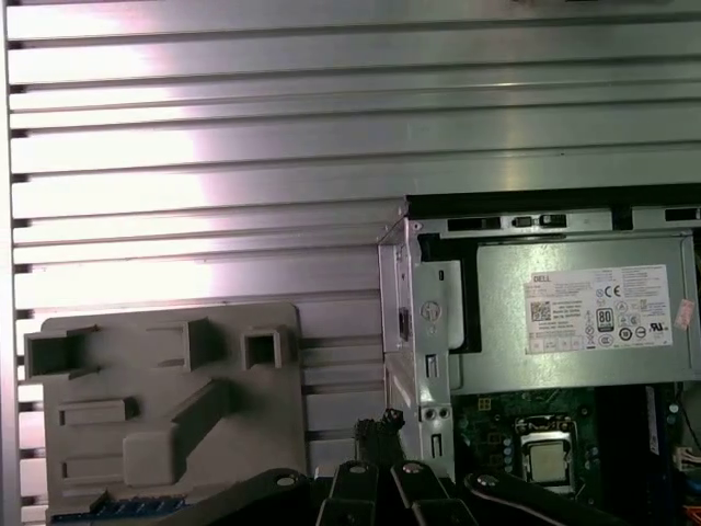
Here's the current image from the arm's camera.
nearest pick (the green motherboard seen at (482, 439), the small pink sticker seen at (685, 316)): the small pink sticker
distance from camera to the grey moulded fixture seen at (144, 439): 229mm
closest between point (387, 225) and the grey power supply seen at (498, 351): the grey power supply seen at (498, 351)
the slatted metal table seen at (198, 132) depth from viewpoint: 381mm
